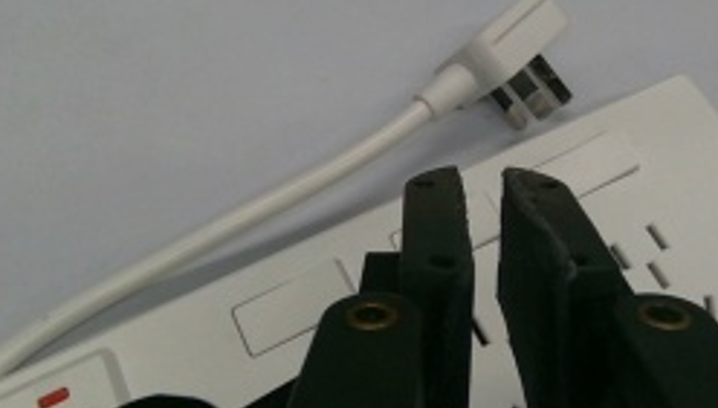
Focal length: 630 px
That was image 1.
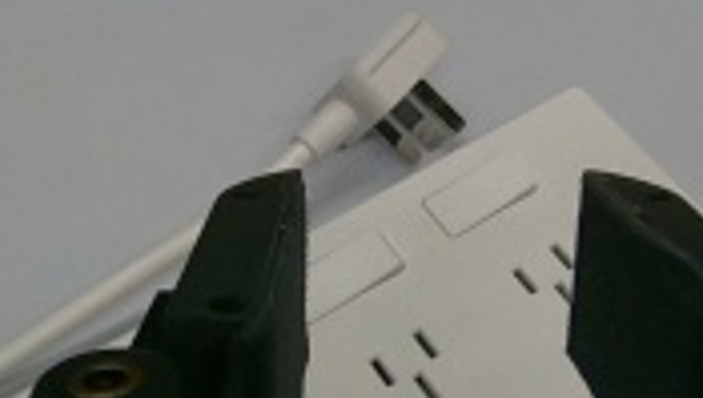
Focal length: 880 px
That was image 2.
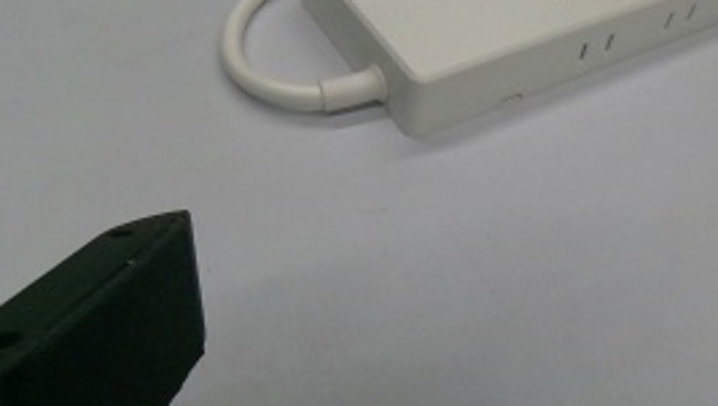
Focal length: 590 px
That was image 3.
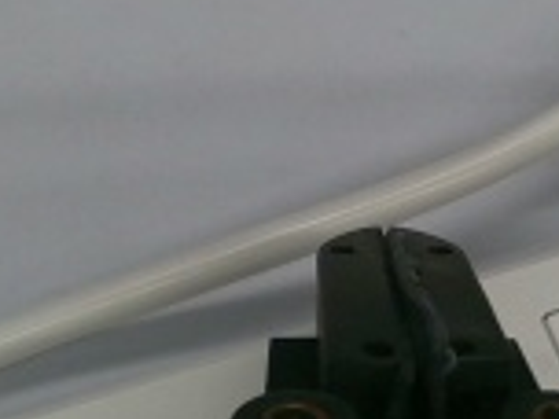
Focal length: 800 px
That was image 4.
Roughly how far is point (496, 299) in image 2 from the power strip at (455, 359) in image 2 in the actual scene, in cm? The actual distance between point (496, 299) in image 2 and the power strip at (455, 359) in image 2 is close to 1.9 cm.
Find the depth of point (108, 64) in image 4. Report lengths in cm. The camera sees point (108, 64) in image 4 at a depth of 16.2 cm.
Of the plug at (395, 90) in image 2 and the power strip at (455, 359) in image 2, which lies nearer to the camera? Between the plug at (395, 90) in image 2 and the power strip at (455, 359) in image 2, the lens is nearest to the power strip.
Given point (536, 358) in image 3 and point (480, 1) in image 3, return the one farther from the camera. Ranking point (536, 358) in image 3 and point (480, 1) in image 3 by depth, the farther comes out as point (480, 1) in image 3.
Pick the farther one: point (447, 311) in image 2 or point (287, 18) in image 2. Of the pair point (447, 311) in image 2 and point (287, 18) in image 2, the one farther out is point (287, 18) in image 2.
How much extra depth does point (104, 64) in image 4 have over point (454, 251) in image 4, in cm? The difference in camera distance, point (104, 64) in image 4 minus point (454, 251) in image 4, is 6.3 cm.
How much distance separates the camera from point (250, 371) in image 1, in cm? Point (250, 371) in image 1 lies at roughly 15.4 cm from the camera.
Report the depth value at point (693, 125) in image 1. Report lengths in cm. From the look of it, point (693, 125) in image 1 is 17.7 cm from the camera.
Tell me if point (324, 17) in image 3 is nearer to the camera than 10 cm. no
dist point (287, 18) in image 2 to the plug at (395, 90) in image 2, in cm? The distance separating point (287, 18) in image 2 and the plug at (395, 90) in image 2 is roughly 7.3 cm.
